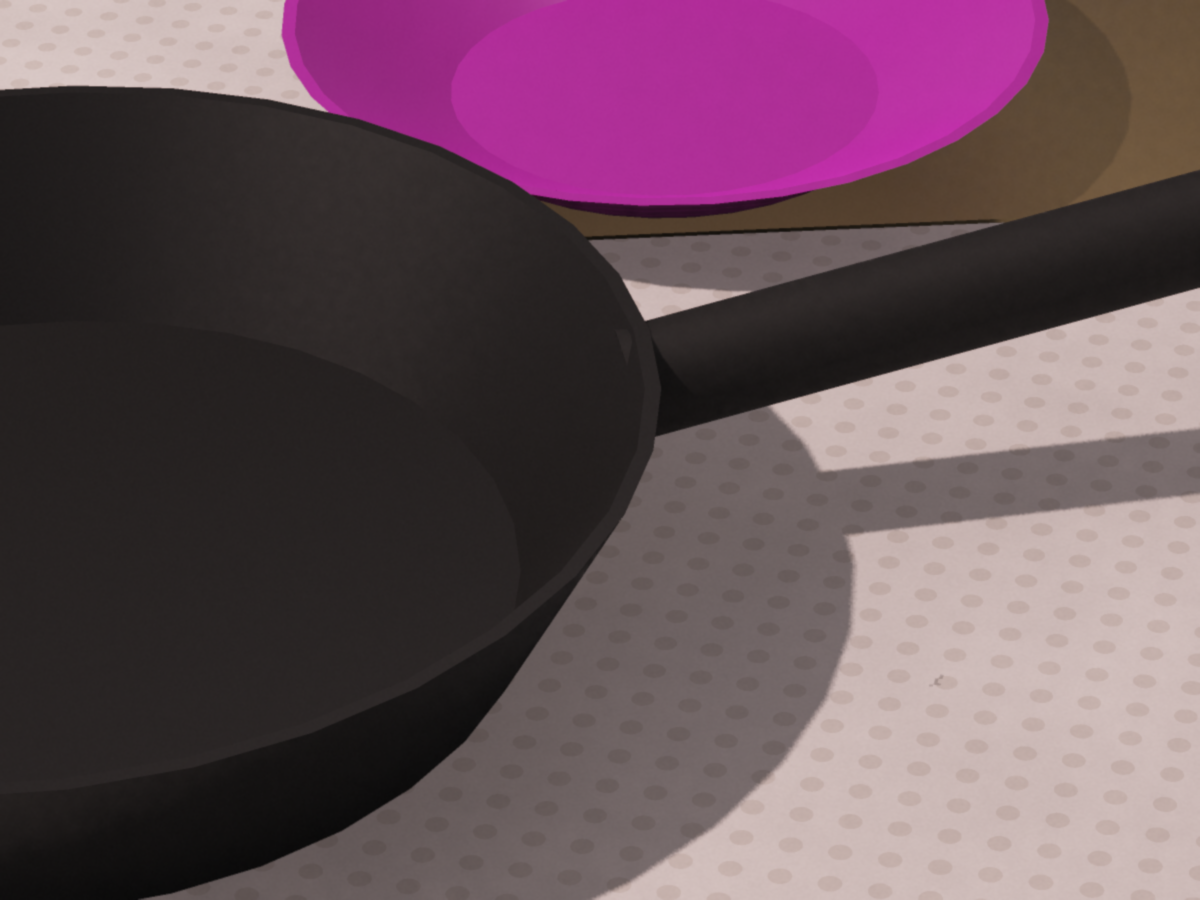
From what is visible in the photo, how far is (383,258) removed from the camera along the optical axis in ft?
2.927

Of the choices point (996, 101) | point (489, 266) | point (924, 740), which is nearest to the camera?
point (924, 740)

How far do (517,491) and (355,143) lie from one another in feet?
0.297

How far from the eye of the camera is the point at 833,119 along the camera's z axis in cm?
97.8

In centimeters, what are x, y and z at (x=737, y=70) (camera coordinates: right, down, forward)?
(3.1, -8.6, 99.7)

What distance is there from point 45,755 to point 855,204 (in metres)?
0.252

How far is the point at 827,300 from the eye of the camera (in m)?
0.828

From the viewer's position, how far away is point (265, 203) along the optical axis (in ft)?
2.966

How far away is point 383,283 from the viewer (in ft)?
2.926

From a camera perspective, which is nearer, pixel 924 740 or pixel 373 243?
pixel 924 740

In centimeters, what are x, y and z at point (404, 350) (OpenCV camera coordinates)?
(-4.0, -2.0, 88.7)

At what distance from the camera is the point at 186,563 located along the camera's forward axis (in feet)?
2.751

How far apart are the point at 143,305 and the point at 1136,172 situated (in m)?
0.222

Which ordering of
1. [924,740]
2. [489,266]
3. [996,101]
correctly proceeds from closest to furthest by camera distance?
[924,740] < [489,266] < [996,101]

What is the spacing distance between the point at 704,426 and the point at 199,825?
182mm

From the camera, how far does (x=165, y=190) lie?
90.9 centimetres

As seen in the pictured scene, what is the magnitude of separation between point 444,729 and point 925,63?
0.909ft

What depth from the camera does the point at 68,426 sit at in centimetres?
87.9

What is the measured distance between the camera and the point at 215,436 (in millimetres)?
875

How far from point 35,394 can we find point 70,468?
29mm

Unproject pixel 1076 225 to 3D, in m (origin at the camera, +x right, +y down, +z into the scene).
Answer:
(0.090, -0.043, 0.831)

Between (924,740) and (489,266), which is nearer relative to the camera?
(924,740)
